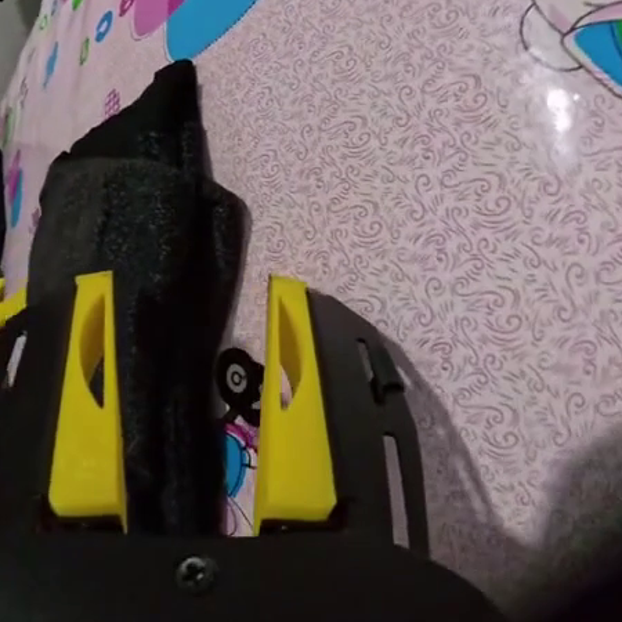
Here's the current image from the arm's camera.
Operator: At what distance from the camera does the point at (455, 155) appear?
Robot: 15.7 cm.
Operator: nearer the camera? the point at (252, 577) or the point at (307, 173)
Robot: The point at (252, 577).
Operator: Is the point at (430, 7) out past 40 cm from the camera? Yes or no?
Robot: No.
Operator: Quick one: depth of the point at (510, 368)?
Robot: 14.9 cm.
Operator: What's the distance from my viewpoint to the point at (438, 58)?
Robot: 15.5 cm.
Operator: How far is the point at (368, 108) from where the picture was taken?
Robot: 18.0 cm.
